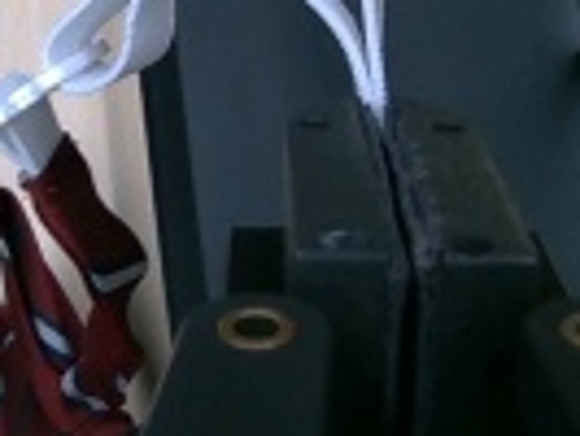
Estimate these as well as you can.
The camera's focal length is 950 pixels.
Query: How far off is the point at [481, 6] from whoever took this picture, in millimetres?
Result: 302 millimetres or so.
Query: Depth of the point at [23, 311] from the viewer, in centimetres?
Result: 26.0 centimetres.
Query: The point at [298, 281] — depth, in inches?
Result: About 3.1 inches from the camera.
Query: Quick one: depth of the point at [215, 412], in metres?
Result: Estimated at 0.064 metres.
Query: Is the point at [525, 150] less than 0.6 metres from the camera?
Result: Yep.
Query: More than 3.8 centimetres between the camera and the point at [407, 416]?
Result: Yep.
